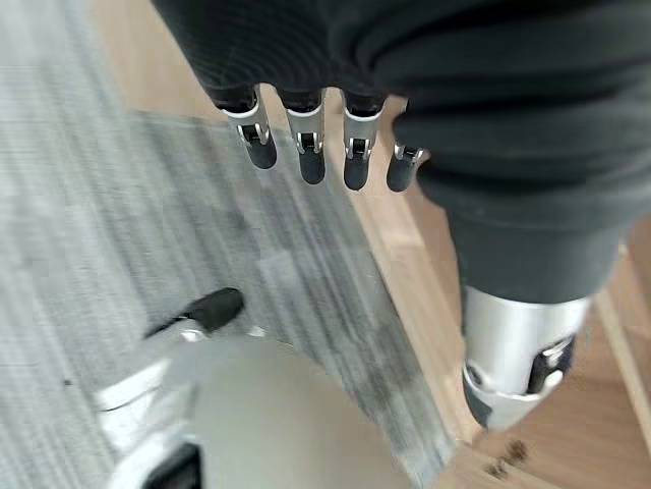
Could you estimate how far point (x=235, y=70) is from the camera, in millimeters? Approximately 81 mm
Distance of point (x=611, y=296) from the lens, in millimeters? Approximately 409 mm
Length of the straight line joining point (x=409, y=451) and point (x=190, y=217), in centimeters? Approximately 71.7 cm
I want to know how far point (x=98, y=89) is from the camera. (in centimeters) Approximately 59.5 cm
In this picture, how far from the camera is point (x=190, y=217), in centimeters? Approximately 62.8 cm
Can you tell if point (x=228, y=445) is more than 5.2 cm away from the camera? Yes
